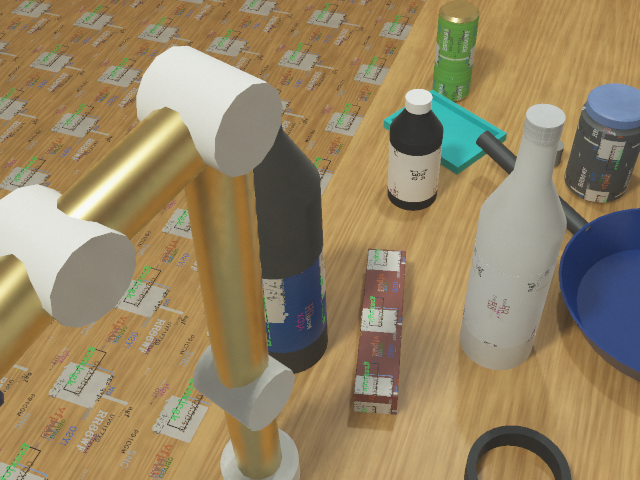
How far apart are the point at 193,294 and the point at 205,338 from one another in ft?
0.400

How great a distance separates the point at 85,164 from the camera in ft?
6.488

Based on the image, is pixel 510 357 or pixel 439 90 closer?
pixel 510 357

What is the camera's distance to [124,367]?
1.558 meters

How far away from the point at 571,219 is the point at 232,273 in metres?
0.517

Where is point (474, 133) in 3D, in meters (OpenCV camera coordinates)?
(0.209, -0.144, 1.057)

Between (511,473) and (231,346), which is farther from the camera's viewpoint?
(511,473)

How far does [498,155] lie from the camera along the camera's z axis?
3.062ft

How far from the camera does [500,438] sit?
73.6 cm

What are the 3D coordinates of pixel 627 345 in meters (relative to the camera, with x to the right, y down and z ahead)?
(0.321, 0.110, 0.816)

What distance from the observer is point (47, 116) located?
2116 mm

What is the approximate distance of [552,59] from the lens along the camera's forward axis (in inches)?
46.10

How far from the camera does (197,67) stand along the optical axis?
1.362 ft

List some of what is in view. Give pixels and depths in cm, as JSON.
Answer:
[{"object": "jar", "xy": [605, 144], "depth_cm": 89.3}, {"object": "can", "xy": [455, 49], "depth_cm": 104.2}]

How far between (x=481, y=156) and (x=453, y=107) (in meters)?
0.098

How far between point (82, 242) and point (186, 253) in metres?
1.394

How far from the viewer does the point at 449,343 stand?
2.726ft

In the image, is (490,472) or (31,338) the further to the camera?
(490,472)
